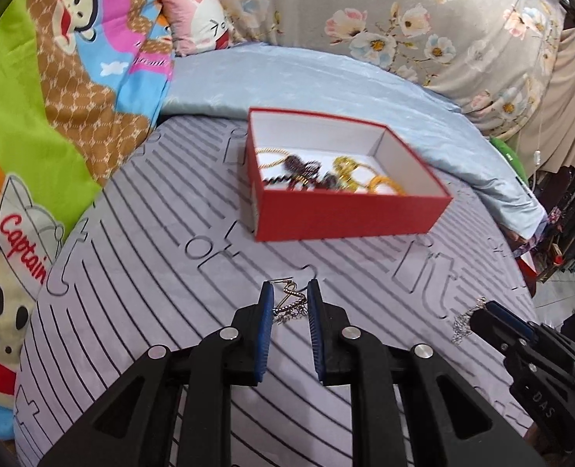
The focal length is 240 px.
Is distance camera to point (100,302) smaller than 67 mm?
No.
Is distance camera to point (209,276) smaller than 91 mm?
No.
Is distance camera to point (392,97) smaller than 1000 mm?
Yes.
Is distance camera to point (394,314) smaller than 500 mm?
Yes.
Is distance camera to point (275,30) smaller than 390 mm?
No.
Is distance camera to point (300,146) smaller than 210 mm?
No.
